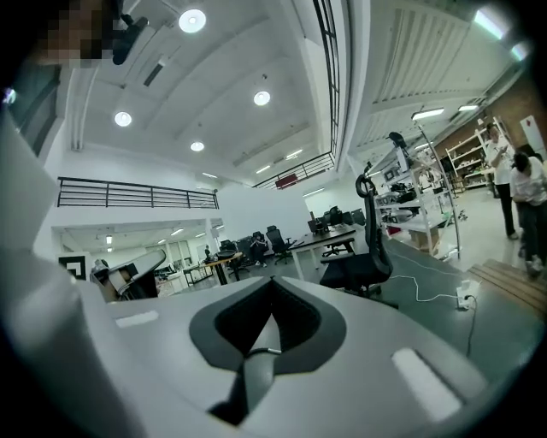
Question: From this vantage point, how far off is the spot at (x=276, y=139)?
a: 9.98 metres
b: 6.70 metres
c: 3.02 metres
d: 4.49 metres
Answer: b

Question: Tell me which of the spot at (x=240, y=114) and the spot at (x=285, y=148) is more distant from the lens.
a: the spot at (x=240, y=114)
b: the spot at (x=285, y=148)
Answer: b

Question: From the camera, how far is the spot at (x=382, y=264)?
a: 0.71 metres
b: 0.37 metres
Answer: a

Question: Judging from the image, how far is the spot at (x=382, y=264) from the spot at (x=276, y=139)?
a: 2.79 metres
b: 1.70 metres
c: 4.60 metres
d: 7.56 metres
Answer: d

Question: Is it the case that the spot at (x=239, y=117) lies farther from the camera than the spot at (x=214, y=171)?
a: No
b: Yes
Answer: a

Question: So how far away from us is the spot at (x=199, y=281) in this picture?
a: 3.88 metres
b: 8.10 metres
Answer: a

